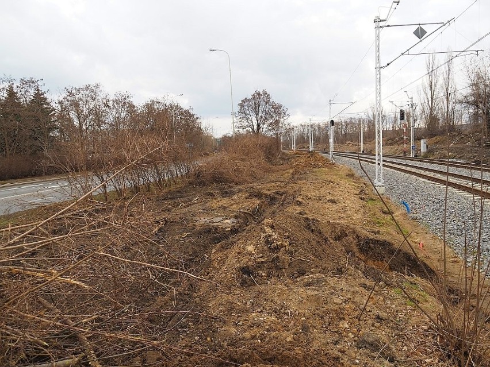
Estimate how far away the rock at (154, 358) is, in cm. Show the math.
Edges: (145, 357), (162, 357)
True size ≈ 15.7 cm
Size in pixels = 162 - 145 = 17 px
Focal length ≈ 300 px
Distance from the camera = focal length * true size / size in pixels = 300 * 15.7 / 17 = 277.1 cm
